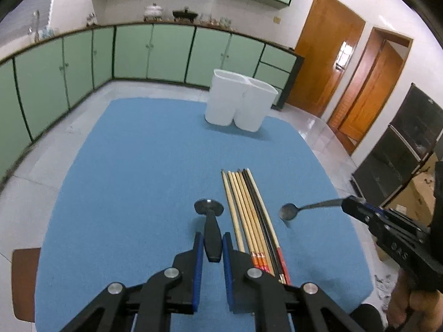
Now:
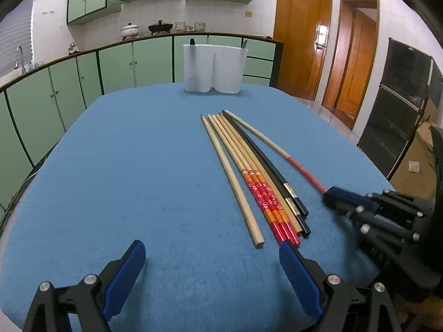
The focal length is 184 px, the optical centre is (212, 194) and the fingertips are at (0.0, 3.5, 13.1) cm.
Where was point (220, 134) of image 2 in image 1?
[237, 201]
